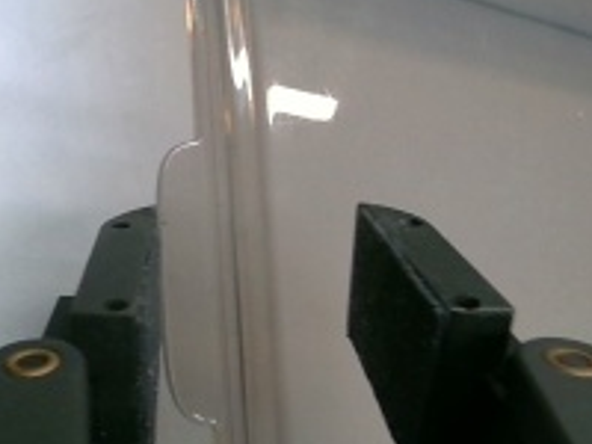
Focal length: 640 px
The spot at pixel column 442, row 267 vs the spot at pixel column 353, row 105, which is nearer the lens?
Answer: the spot at pixel column 442, row 267
What distance separates the spot at pixel column 507, row 111 from the spot at pixel column 37, row 365?
Answer: 204mm
Tell me how far into the scene the spot at pixel column 37, row 365 sits, measured from the camera.
Answer: 65mm
The spot at pixel column 507, row 111 or the spot at pixel column 412, row 270: which one is nearer the camera?
Answer: the spot at pixel column 412, row 270
I'd like to know which is nearer the camera: the spot at pixel column 543, row 282 or the spot at pixel column 584, row 383.
Answer: the spot at pixel column 584, row 383
If I drew a straight line from the spot at pixel column 442, row 267 to the spot at pixel column 412, row 270, how long would it be?
Answer: 4mm
